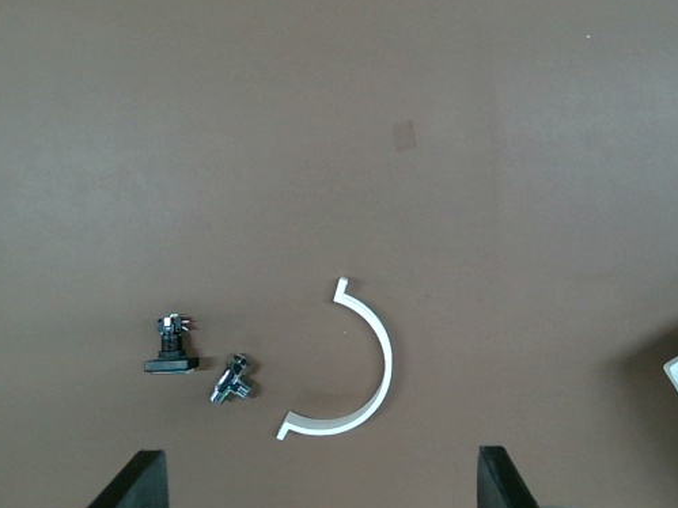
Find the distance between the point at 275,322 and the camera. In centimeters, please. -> 59.0
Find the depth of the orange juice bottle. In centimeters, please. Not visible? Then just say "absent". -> absent
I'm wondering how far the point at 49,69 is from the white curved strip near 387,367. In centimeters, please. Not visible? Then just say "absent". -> 49.5
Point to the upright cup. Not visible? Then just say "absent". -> absent
